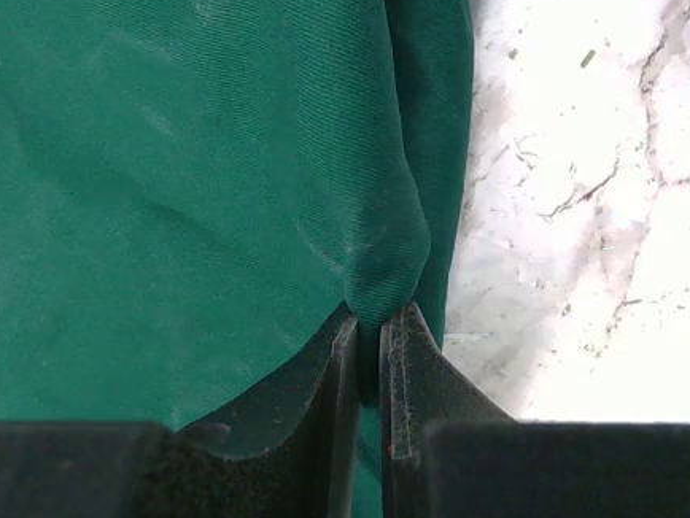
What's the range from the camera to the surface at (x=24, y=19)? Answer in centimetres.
The surface at (x=24, y=19) sits about 15.8 centimetres away.

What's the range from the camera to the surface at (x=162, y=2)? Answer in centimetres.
The surface at (x=162, y=2) sits about 14.4 centimetres away.

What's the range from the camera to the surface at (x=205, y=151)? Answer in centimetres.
The surface at (x=205, y=151) sits about 15.4 centimetres away.

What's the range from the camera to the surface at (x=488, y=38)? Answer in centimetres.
The surface at (x=488, y=38) sits about 19.4 centimetres away.

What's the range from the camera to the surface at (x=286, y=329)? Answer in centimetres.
The surface at (x=286, y=329) sits about 17.4 centimetres away.

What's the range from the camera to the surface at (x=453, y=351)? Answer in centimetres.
The surface at (x=453, y=351) sits about 21.7 centimetres away.

